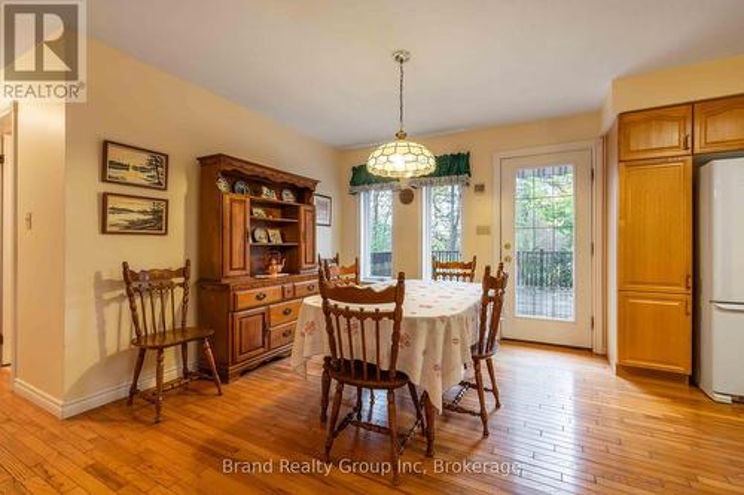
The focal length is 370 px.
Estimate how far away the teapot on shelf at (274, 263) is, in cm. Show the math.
Endpoints: (275, 250), (275, 276)
Actual span ≈ 26.6 cm
Span in pixels = 276 − 250 = 26 px
Depth = focal length × actual span / span in pixels = 370 × 26.6 / 26 = 378.5 cm
